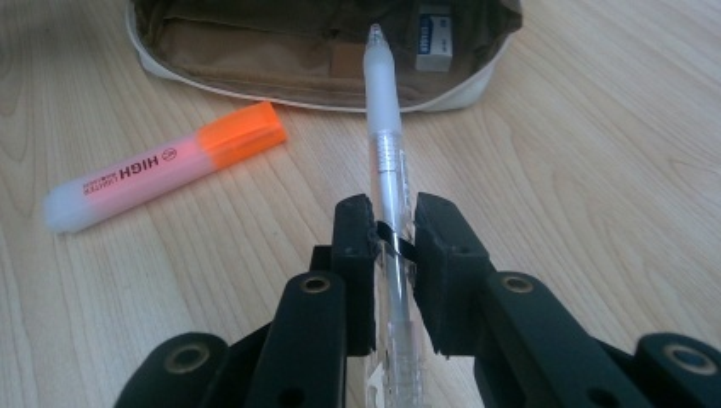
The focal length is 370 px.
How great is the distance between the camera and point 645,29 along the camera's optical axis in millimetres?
214

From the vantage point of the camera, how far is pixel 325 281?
0.068 metres

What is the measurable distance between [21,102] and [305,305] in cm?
26.2

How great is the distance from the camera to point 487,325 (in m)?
0.068

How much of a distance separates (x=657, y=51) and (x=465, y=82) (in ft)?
0.400

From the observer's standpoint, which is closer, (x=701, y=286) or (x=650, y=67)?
(x=701, y=286)

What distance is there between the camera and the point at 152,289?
0.541ft

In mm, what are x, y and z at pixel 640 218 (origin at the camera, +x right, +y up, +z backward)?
(126, -7, -165)

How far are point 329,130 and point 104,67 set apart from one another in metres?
0.154

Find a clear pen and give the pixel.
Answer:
[386, 143]

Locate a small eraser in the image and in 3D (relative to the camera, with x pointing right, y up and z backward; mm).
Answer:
[434, 38], at (39, 86, -191)

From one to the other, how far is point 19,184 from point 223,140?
0.116 m

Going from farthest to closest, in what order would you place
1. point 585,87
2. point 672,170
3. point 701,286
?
point 585,87
point 672,170
point 701,286

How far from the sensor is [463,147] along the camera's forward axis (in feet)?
0.614

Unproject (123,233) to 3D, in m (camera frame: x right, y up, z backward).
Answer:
(-0.115, -0.015, -0.178)

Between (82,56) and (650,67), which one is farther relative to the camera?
(82,56)

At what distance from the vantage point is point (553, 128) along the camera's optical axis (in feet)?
0.619

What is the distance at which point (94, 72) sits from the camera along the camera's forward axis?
228mm

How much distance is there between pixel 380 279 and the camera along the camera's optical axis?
8.8 cm
